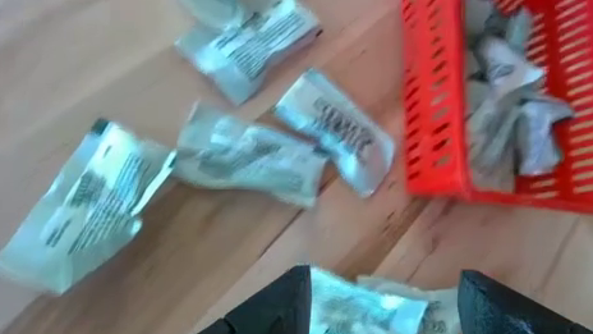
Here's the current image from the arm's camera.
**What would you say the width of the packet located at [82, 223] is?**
1.2 inches.

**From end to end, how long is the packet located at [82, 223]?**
2.4 inches.

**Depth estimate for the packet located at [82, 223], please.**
5.5 inches.

